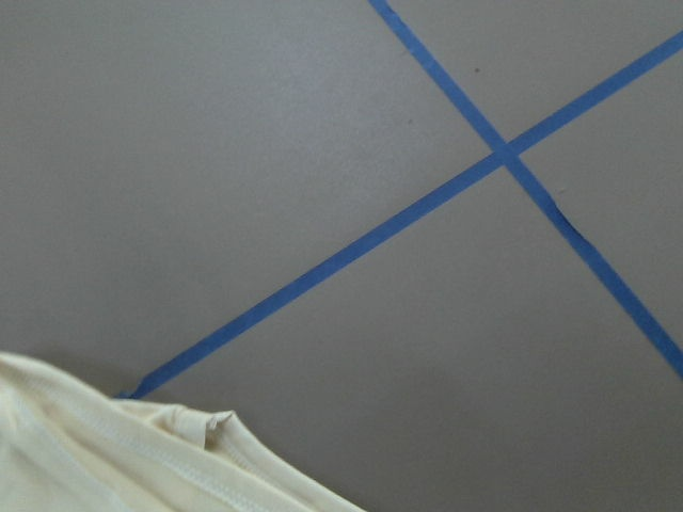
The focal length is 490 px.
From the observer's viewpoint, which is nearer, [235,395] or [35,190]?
[235,395]

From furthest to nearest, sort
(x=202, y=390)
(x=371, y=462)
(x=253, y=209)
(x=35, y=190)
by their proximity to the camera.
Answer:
(x=35, y=190), (x=253, y=209), (x=202, y=390), (x=371, y=462)

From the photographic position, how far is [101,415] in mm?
271

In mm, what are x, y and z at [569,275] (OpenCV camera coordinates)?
(127, 12, 276)

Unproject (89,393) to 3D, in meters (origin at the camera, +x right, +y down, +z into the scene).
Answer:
(-0.143, 0.078, 0.278)

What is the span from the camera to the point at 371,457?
26.5 centimetres

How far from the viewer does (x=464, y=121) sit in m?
0.309

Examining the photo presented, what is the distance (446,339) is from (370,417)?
60 millimetres

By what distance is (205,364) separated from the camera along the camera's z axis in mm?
290

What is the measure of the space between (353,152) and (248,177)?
0.070 metres

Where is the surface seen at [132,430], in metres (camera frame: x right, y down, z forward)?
(-0.113, 0.095, 0.266)

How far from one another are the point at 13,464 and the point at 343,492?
184 mm

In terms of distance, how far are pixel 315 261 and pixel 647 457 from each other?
7.98 inches

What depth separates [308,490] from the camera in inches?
10.20

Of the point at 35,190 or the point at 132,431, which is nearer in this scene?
the point at 132,431

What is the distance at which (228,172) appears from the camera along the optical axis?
1.055 feet

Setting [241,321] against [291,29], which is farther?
[291,29]

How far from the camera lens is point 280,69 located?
0.337 meters

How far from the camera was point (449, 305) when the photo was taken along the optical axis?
0.281 meters

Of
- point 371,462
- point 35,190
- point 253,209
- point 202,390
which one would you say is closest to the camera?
point 371,462

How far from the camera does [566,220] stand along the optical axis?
0.933ft

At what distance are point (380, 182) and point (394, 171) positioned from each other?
0.011 metres

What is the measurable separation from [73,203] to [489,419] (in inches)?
11.59
